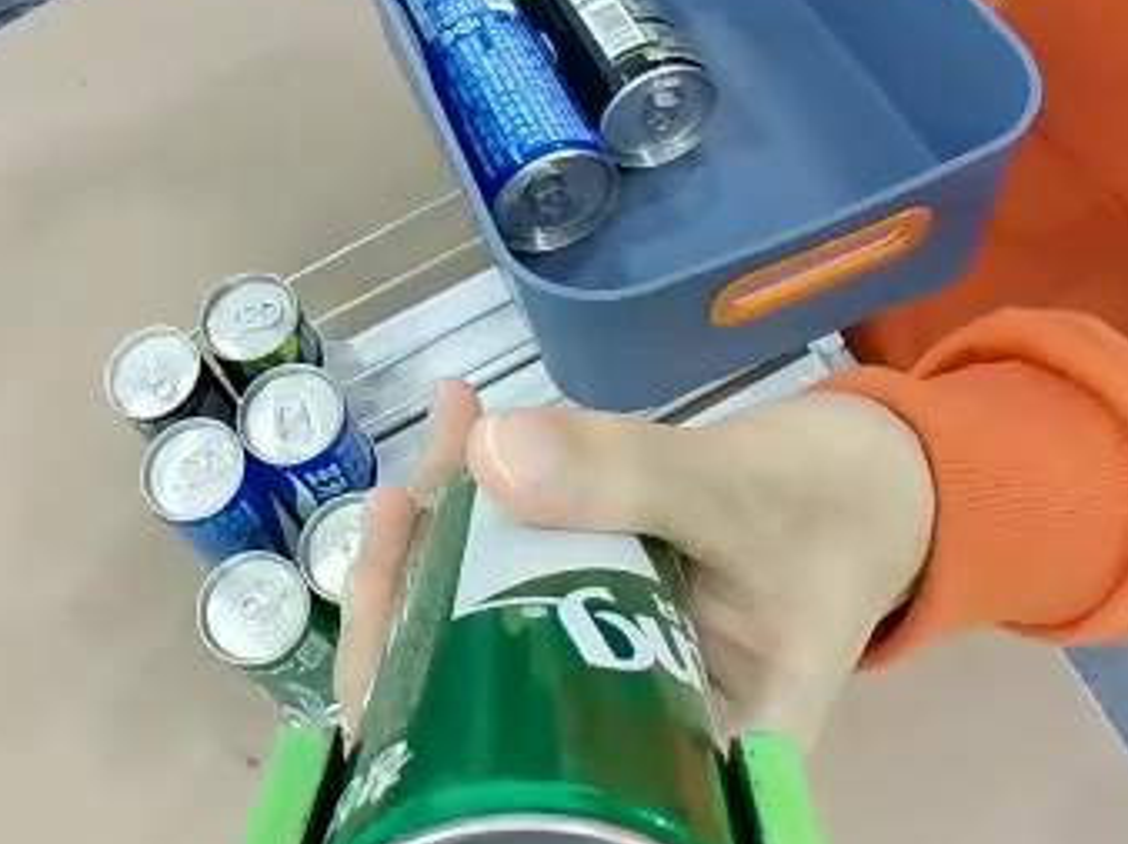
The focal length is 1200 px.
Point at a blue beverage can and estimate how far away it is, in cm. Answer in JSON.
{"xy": [205, 485], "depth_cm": 54.4}
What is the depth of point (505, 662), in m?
0.132
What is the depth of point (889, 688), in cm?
61.5
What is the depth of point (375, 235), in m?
0.754
